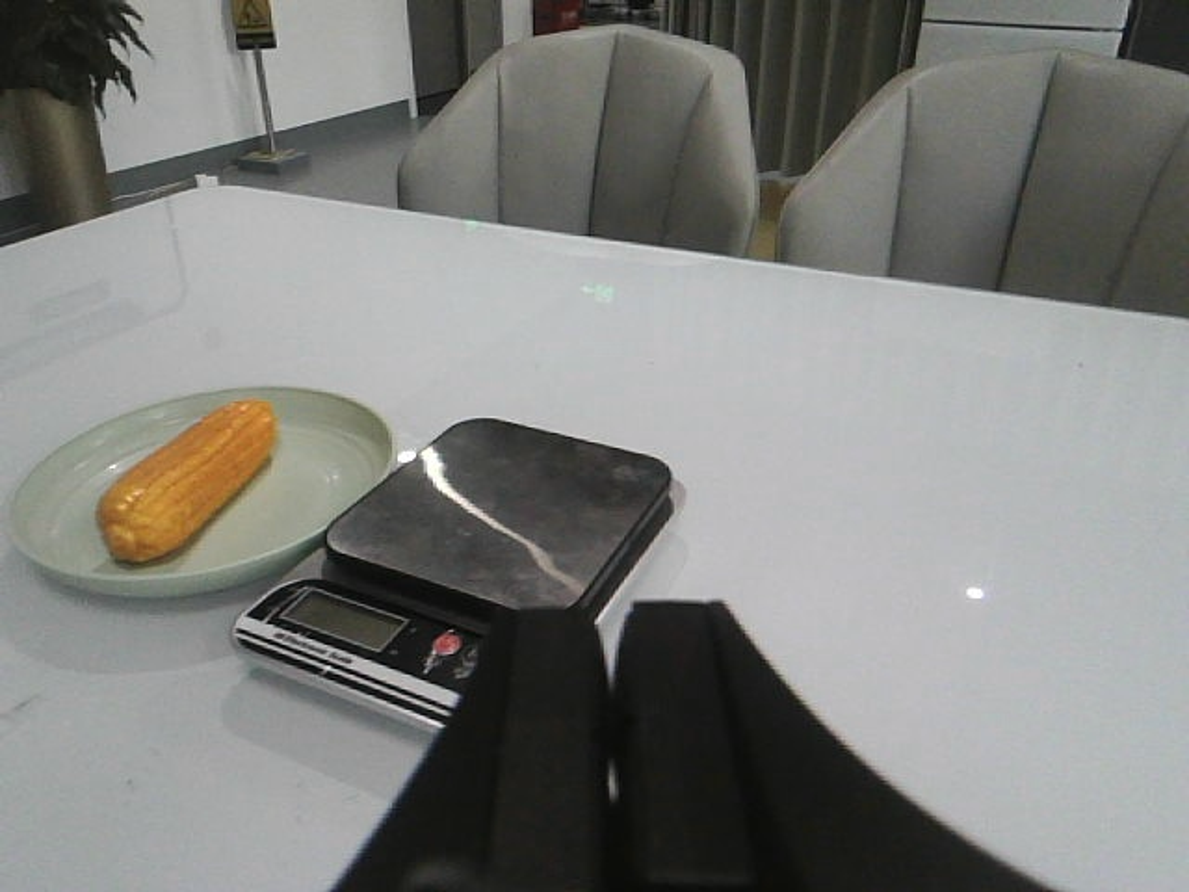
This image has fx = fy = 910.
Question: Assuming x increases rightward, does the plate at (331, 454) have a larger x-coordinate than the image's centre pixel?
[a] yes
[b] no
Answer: b

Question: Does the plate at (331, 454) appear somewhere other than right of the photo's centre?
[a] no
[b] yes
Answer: b

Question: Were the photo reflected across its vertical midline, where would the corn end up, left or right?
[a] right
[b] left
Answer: a

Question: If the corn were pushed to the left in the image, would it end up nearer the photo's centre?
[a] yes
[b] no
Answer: b

